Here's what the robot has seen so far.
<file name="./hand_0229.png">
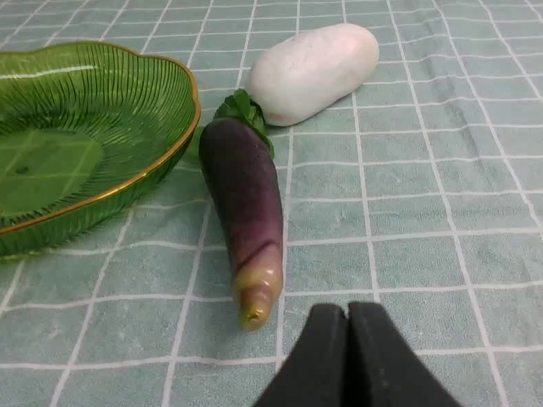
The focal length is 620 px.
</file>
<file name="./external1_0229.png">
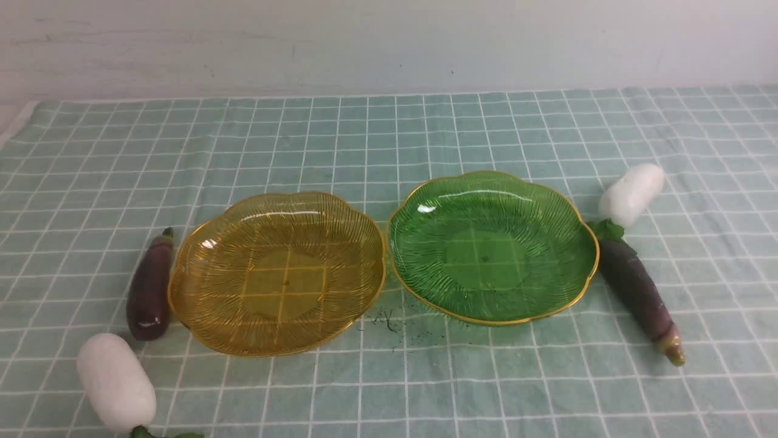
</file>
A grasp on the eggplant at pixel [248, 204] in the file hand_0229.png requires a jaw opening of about 3.2 cm.
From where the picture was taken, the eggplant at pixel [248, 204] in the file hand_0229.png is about 32.7 cm away.
